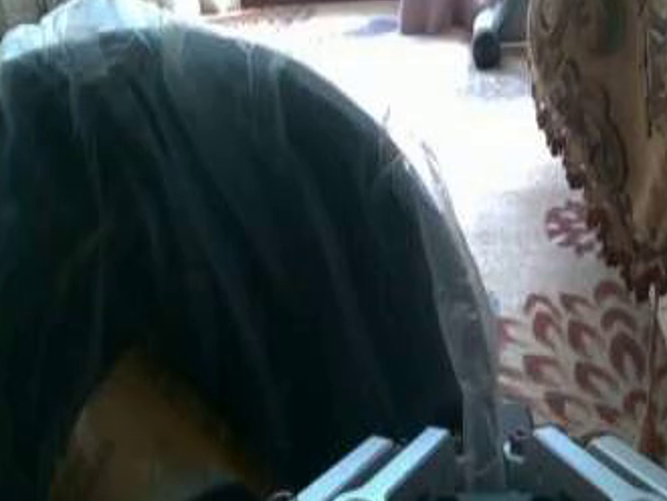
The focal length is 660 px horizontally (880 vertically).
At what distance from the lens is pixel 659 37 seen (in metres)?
0.299

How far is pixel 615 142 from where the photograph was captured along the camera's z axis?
1.139 feet

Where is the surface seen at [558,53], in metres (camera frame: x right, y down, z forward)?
(0.138, -0.090, 0.383)

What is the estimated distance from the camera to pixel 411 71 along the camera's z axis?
1.938 metres

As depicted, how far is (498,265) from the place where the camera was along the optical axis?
1065mm

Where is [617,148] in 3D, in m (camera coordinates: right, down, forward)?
(0.158, -0.042, 0.346)

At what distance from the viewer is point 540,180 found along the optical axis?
1.275 m

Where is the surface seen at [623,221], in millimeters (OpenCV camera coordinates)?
(161, -12, 347)

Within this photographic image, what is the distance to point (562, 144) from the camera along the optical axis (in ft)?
1.290

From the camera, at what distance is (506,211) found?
120.1 centimetres

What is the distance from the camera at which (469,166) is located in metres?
1.377

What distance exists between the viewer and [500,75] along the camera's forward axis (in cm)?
181.1
